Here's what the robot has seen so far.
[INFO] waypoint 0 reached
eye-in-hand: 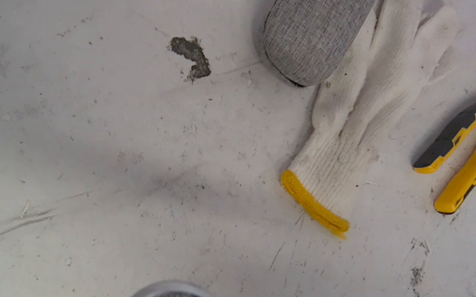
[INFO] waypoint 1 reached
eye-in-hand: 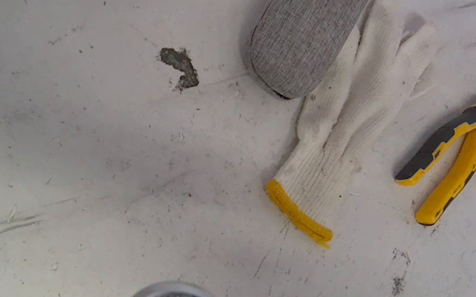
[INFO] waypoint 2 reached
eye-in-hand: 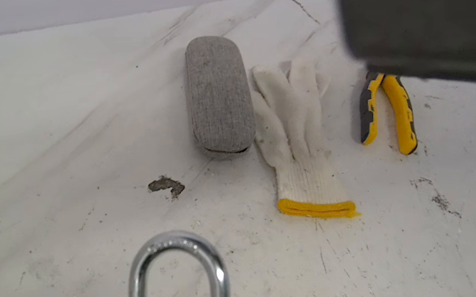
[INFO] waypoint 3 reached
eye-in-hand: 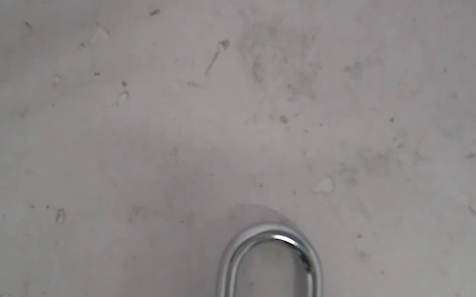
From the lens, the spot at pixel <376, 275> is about 10.0 centimeters away.
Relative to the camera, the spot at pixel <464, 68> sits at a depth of 11.0 centimeters.
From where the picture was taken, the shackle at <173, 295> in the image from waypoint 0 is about 7.8 centimeters away.
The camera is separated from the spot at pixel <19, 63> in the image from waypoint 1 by 21.2 centimeters.
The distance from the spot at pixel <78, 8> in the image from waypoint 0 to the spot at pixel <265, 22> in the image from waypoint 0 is 11.8 centimeters.
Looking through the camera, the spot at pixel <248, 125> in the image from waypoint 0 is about 27.5 centimeters away.
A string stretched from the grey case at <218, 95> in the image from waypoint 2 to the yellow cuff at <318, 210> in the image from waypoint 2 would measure 13.4 centimeters.
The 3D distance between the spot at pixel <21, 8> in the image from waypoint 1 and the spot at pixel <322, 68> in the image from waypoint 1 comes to 19.3 centimeters.
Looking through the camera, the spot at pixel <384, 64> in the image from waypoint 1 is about 33.2 centimeters away.
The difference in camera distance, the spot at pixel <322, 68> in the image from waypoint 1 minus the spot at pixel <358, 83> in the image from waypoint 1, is -4.4 centimeters.
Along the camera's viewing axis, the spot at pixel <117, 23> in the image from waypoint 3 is 10.2 centimeters out.
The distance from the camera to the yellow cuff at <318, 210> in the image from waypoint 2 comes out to 33.5 centimeters.
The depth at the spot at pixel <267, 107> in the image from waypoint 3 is 10.3 centimeters.
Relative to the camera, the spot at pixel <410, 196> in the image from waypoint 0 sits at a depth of 34.4 centimeters.
